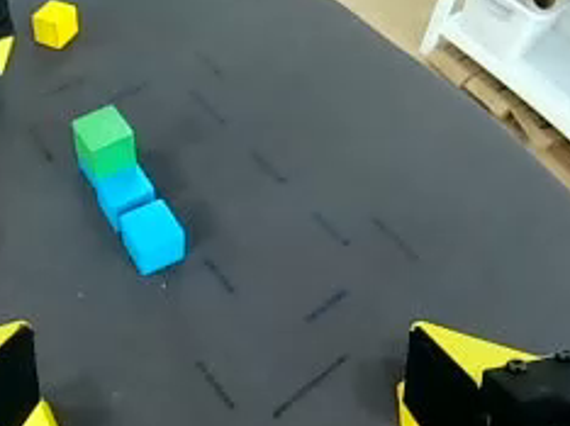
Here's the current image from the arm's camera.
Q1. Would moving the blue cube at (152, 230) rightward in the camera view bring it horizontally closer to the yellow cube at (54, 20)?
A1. no

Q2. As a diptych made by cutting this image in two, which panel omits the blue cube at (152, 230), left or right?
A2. right

